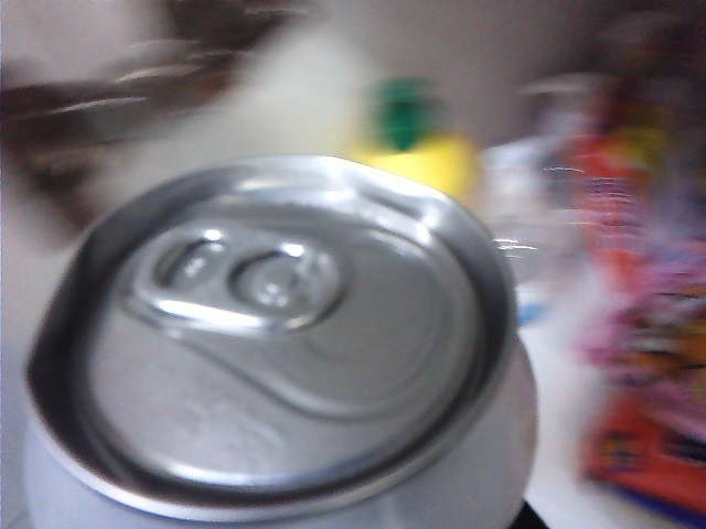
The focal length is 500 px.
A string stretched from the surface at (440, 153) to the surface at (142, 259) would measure 150mm.
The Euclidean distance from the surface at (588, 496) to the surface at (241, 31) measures 318mm.
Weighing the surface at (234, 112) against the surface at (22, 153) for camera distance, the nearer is the surface at (22, 153).
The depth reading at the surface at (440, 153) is 242mm.
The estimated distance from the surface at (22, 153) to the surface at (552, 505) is 327mm.
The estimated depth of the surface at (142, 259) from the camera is 146mm.
